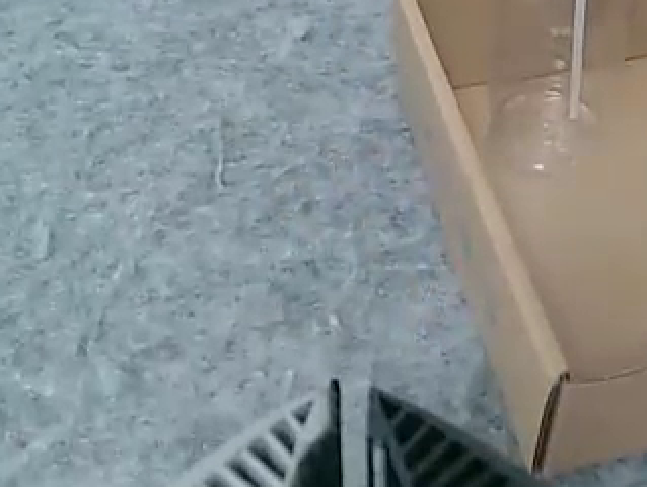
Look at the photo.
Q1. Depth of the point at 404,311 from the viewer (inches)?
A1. About 11.2 inches

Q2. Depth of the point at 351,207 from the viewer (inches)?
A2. About 12.3 inches

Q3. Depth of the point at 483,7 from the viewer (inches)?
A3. About 12.3 inches

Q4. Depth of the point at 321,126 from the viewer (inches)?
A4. About 13.4 inches

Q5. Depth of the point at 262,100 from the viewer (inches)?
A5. About 13.8 inches

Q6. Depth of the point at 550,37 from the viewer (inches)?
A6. About 10.8 inches

